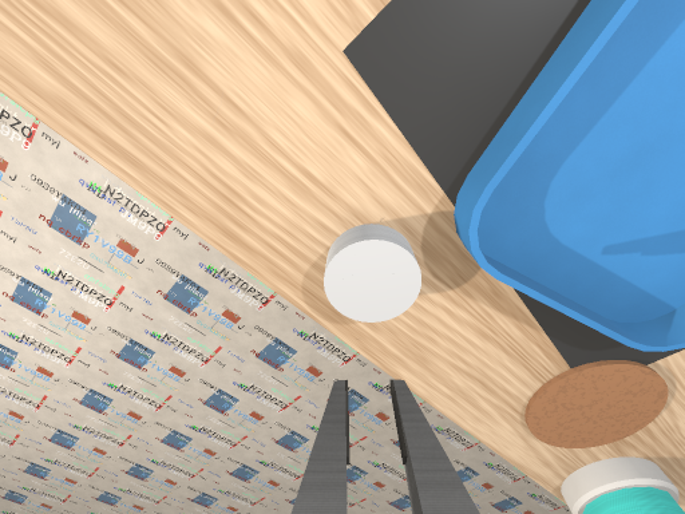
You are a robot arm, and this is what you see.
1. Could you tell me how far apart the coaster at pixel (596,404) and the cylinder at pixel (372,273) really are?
22.4cm
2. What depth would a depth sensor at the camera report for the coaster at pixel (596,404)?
23.8cm
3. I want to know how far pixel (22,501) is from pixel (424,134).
285.1cm
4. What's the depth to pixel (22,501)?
172.4cm
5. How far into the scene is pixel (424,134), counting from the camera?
15.3cm
